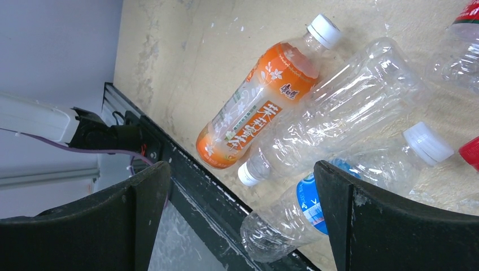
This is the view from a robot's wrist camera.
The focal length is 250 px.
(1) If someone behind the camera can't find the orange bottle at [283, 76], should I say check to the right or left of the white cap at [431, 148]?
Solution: left
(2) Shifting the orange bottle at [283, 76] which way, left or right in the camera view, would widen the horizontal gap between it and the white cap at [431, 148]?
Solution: left
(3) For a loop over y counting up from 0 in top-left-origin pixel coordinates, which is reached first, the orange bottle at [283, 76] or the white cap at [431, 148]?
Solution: the orange bottle
